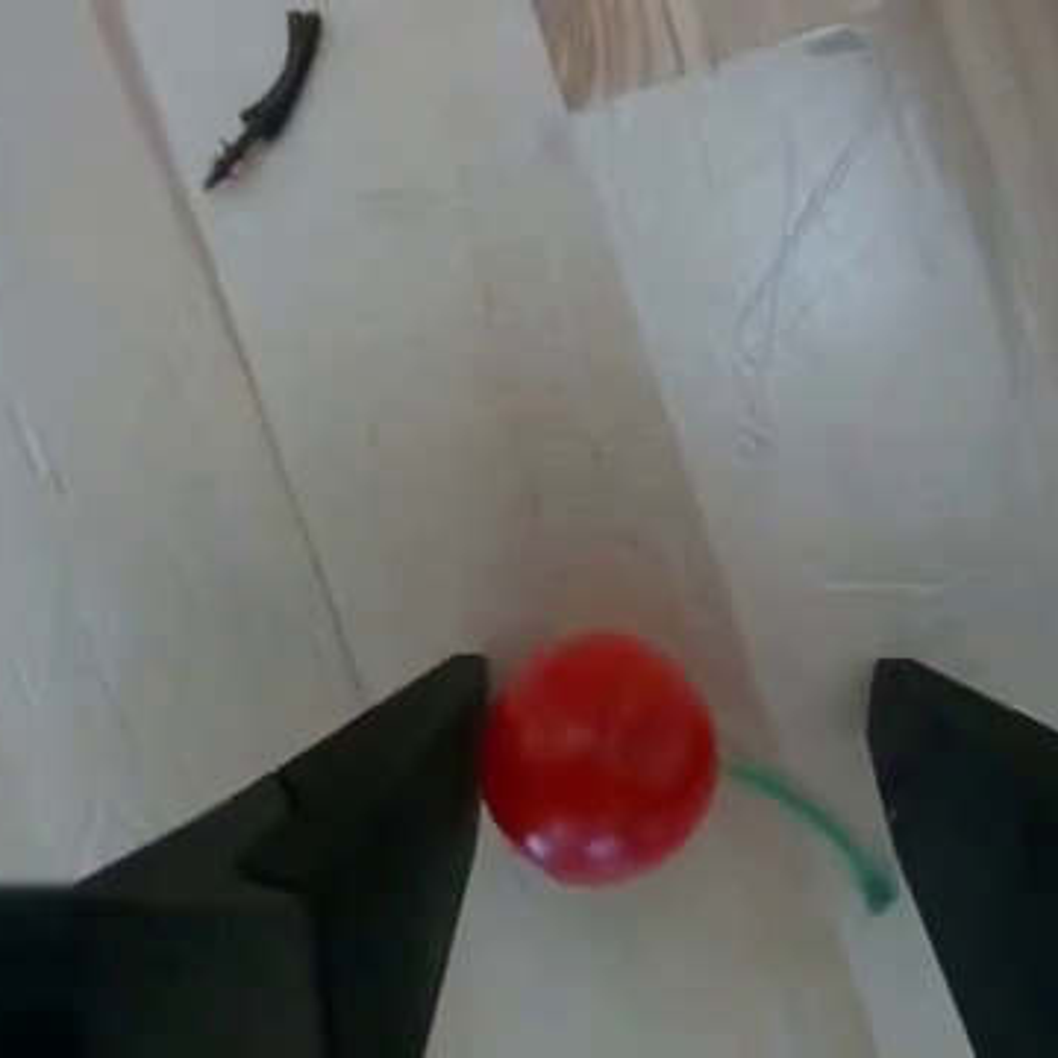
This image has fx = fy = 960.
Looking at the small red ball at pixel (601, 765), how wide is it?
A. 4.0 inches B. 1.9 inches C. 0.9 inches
C
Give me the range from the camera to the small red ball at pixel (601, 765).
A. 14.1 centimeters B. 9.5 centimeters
B
